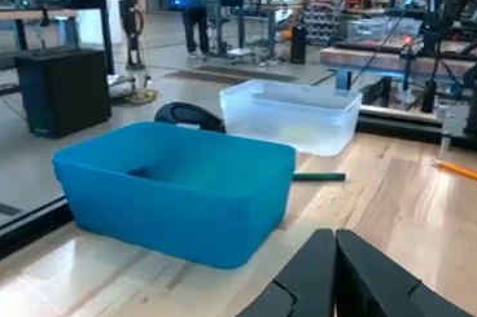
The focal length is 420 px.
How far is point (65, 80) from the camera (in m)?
2.976
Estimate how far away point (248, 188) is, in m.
0.428
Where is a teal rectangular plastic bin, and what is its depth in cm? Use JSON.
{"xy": [174, 188], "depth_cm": 30.7}
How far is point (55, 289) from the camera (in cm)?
29.8
